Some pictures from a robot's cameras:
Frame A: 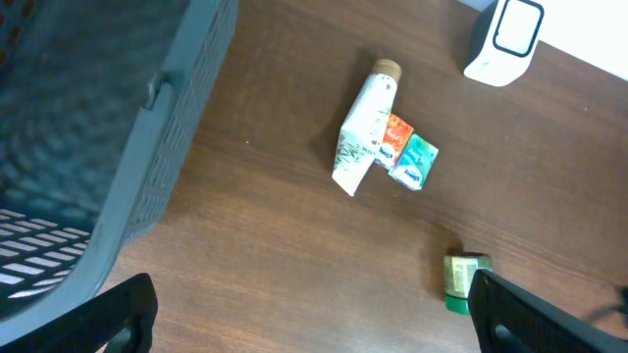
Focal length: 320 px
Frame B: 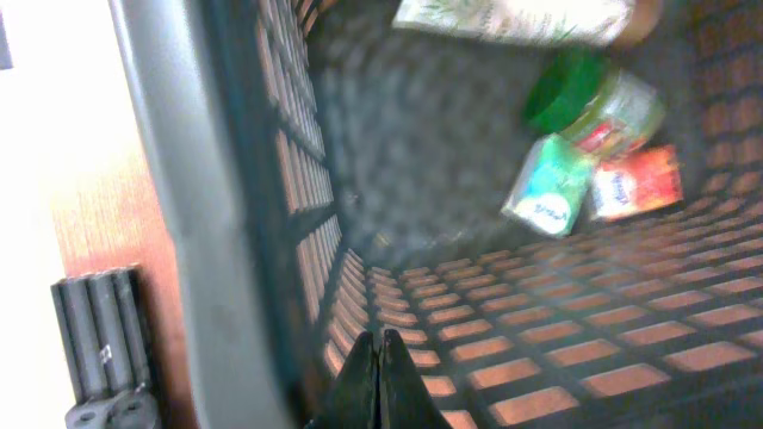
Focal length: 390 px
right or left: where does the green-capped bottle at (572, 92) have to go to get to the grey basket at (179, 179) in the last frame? Left.
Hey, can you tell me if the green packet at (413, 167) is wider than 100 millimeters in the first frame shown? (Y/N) N.
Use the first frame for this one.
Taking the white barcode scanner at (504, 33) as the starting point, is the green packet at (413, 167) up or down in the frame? Down.
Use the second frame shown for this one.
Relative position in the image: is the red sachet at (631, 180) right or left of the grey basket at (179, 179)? Right.
